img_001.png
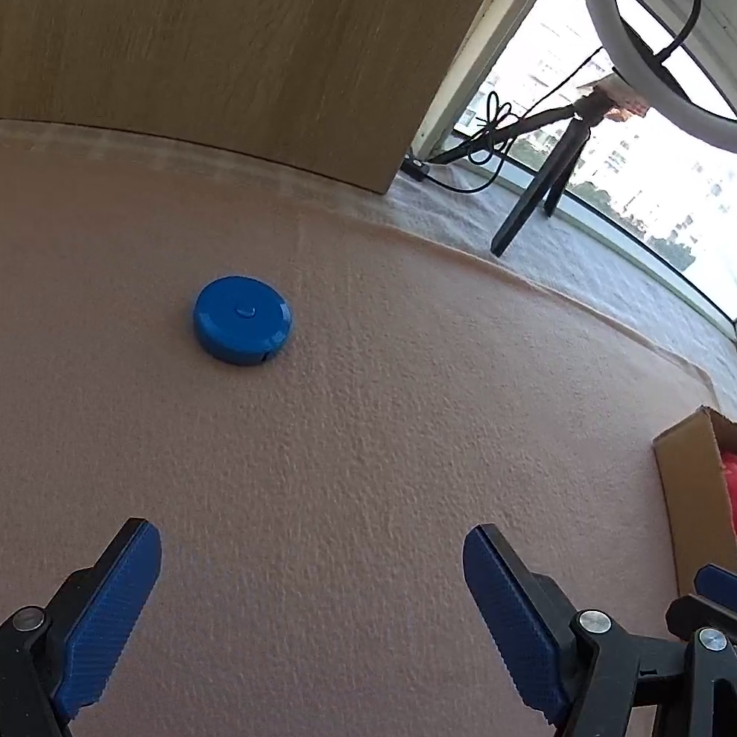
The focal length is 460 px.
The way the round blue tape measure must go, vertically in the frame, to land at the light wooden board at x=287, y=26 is up.
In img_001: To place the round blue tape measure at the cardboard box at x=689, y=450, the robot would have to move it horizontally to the right in the image.
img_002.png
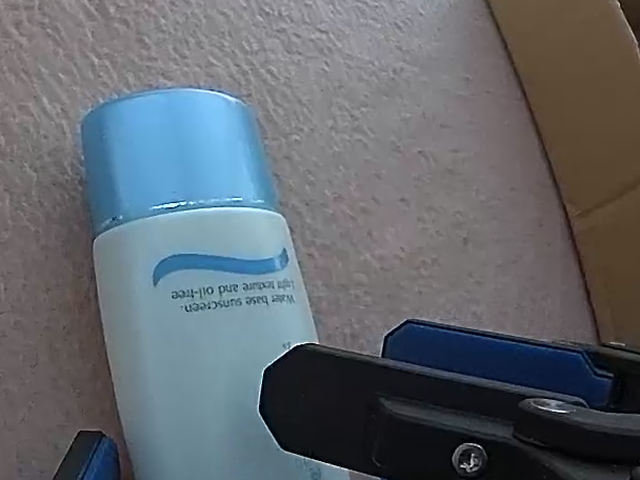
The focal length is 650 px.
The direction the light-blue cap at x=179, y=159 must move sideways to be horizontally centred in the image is right.
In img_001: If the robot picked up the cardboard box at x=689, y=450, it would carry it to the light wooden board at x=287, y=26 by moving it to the left in the frame.
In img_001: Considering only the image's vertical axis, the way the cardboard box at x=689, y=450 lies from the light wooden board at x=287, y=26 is down.
